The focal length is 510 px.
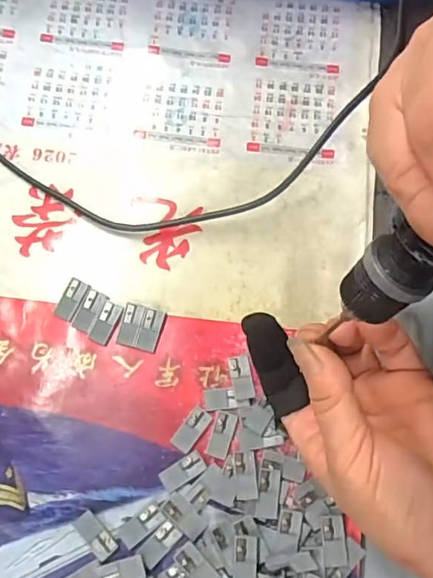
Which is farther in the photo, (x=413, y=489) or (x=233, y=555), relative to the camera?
(x=233, y=555)

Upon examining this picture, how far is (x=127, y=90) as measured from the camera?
0.383 metres

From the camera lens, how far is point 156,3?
40.6 centimetres

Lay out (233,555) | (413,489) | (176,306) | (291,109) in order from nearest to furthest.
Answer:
1. (413,489)
2. (233,555)
3. (176,306)
4. (291,109)

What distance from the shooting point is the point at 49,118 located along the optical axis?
1.230 ft

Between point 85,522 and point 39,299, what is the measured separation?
143 mm

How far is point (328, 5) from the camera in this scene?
403mm

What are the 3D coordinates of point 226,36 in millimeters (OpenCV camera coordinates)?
(8, -192, 396)

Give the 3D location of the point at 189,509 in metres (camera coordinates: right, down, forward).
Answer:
(-0.016, 0.132, 0.302)

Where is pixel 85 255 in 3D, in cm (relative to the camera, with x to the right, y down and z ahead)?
(-8.8, -2.3, 34.6)

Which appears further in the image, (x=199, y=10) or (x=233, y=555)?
(x=199, y=10)

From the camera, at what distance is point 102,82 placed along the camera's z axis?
0.384 m

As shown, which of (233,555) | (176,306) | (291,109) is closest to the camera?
(233,555)

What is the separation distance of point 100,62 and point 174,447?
0.284 m

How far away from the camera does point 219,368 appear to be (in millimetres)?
328

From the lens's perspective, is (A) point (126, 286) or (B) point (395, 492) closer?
(B) point (395, 492)

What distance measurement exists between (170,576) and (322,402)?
151 mm

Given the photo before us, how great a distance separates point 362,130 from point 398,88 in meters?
0.227

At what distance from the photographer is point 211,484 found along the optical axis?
12.02 inches

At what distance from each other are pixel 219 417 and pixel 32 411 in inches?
4.63

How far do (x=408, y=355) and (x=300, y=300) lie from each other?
3.98 inches

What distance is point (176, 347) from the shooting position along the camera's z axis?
33.0 cm

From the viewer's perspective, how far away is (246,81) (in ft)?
1.270
